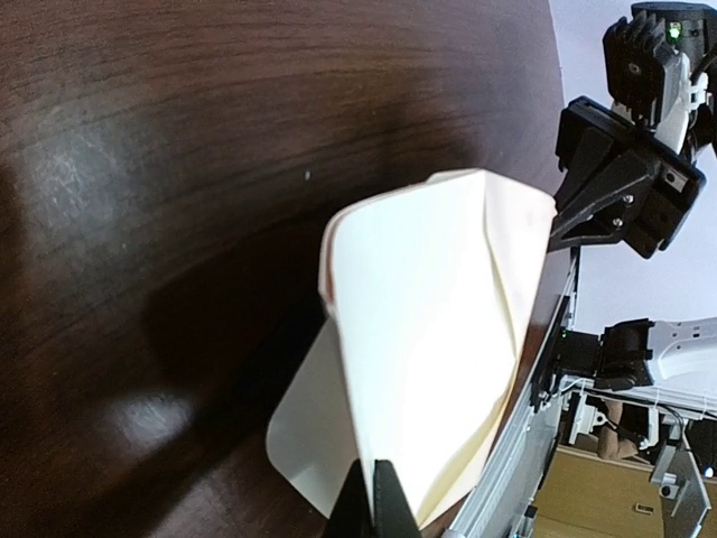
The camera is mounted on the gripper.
Prompt: what move, relative to the hand itself, reaches the paper at x=431, y=266
(Unit: meters) Number only. Positive means left and down and forward.
Response: (-0.016, -0.048, +0.031)

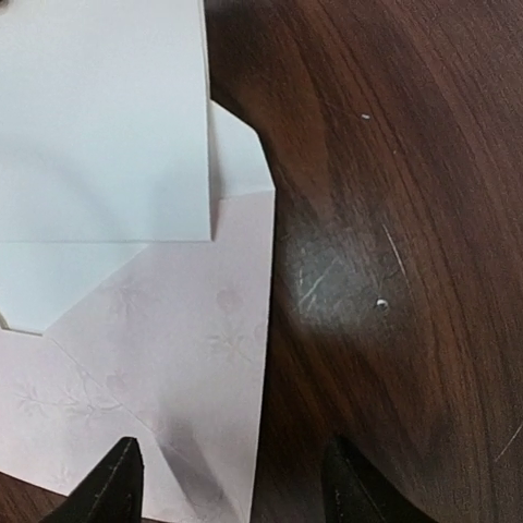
Prompt: what move, relative to the hand itself, reaches the paper at x=45, y=120
(Unit: meters) Number only. Use signs: + is left and down and forward.
Response: (+0.056, -0.086, +0.043)

